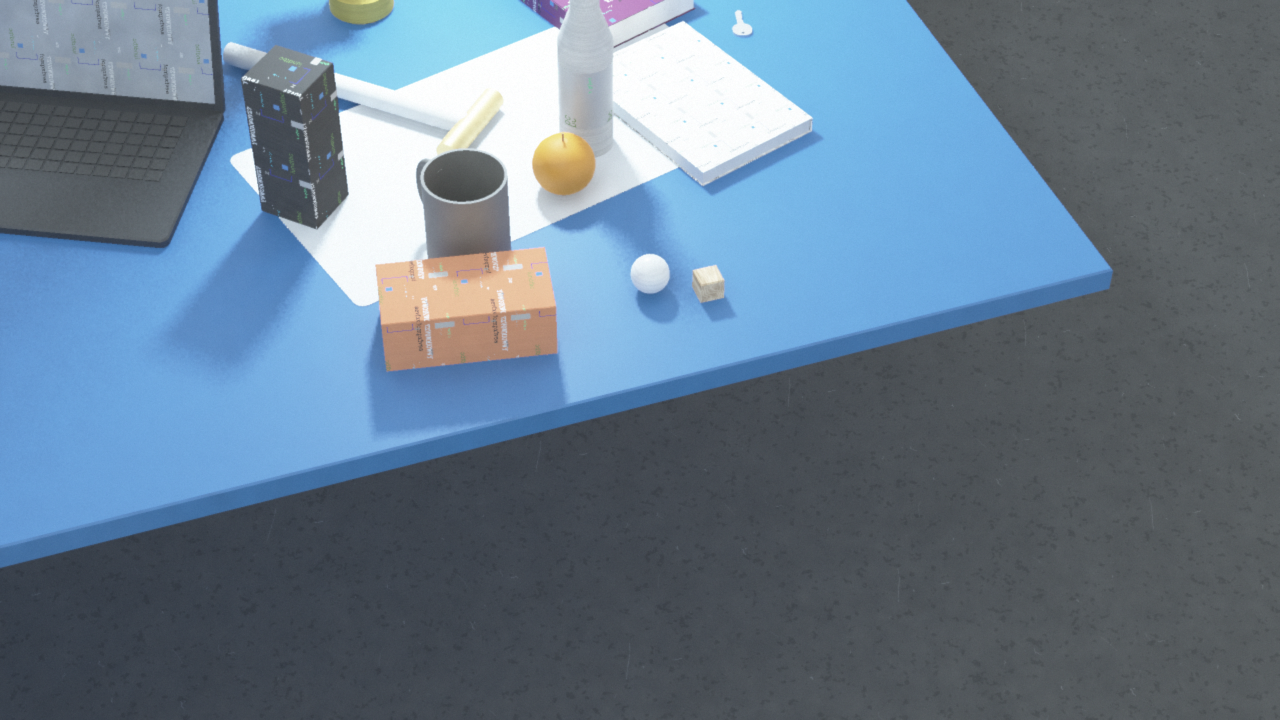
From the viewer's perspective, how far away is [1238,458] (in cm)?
298.5

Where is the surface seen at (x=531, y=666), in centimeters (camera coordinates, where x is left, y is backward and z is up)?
(13.9, -272.0, -39.3)

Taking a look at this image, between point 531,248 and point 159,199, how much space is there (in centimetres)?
42.6

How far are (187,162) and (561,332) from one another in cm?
48.1

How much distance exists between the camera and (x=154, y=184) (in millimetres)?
2266

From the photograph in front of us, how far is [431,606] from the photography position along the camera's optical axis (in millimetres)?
2789

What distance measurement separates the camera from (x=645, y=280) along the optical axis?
214.0cm

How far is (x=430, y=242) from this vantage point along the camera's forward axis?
215.4 cm

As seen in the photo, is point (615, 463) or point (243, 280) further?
point (615, 463)

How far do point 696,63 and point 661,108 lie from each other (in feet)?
0.303

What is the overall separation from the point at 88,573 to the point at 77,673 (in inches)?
6.53

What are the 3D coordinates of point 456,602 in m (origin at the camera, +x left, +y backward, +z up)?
(0.242, -2.794, -0.319)

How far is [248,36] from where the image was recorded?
2.477m

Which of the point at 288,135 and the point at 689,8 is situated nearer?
the point at 288,135

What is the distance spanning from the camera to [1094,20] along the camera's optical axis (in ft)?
12.246

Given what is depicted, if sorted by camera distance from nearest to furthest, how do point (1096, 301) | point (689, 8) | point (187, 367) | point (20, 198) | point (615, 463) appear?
point (187, 367)
point (20, 198)
point (689, 8)
point (615, 463)
point (1096, 301)

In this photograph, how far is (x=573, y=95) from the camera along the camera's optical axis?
89.05 inches
